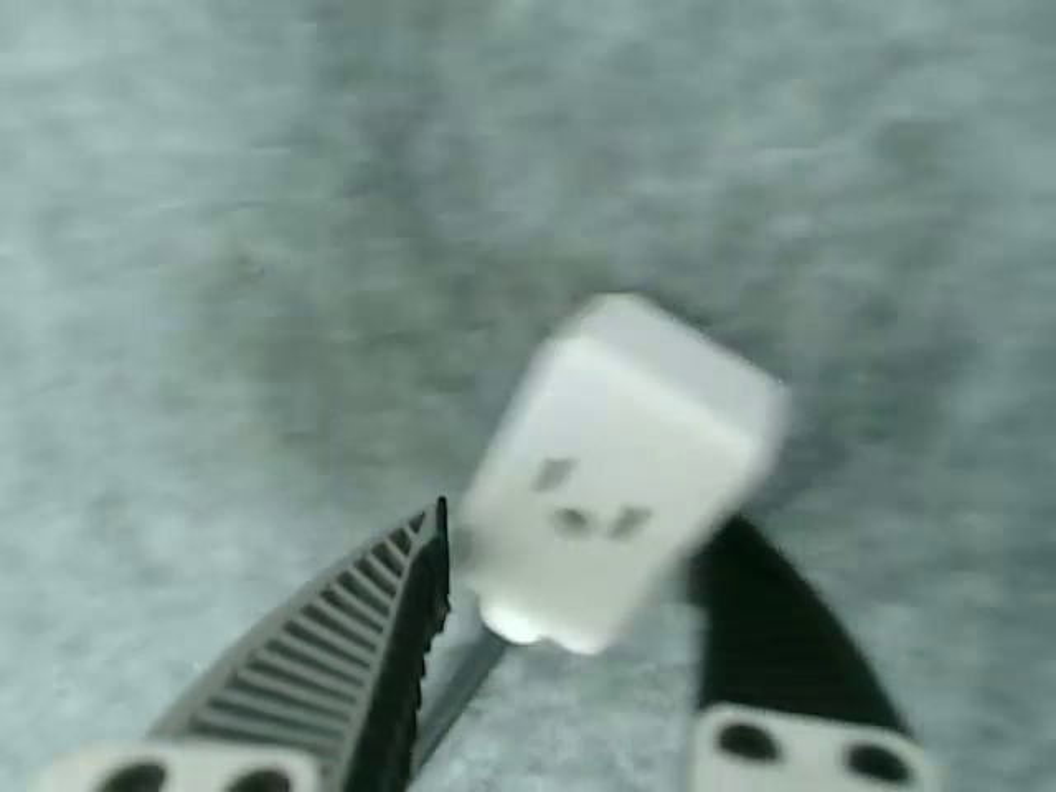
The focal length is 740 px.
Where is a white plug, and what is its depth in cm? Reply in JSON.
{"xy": [639, 433], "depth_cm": 9.9}
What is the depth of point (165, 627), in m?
0.16
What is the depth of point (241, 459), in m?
0.14
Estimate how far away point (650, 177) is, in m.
0.11
